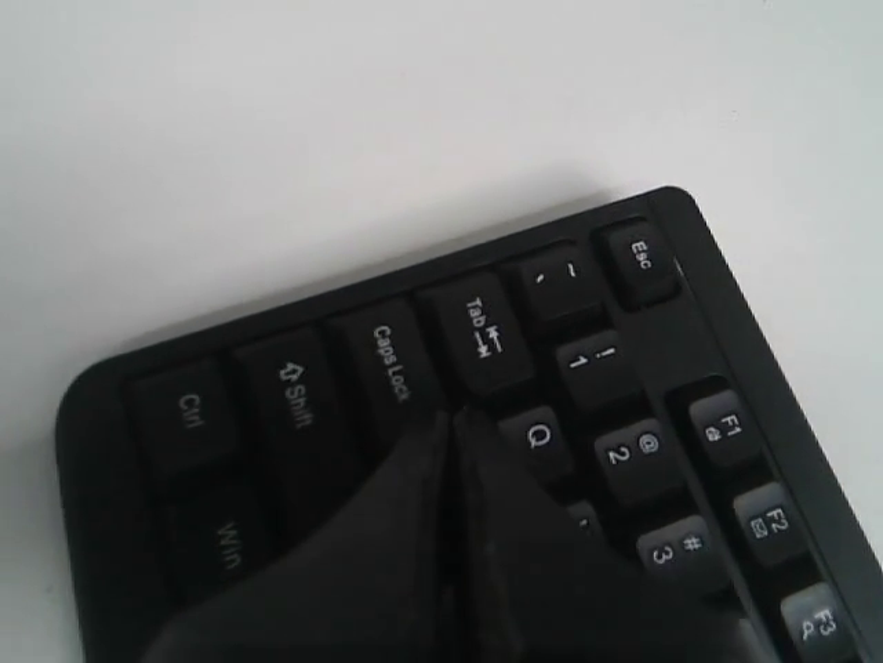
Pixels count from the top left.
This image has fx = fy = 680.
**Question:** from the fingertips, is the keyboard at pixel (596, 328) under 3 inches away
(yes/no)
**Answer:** yes

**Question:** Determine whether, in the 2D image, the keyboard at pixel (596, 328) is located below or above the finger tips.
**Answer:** above

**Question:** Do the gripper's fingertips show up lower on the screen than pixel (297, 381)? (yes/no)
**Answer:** yes

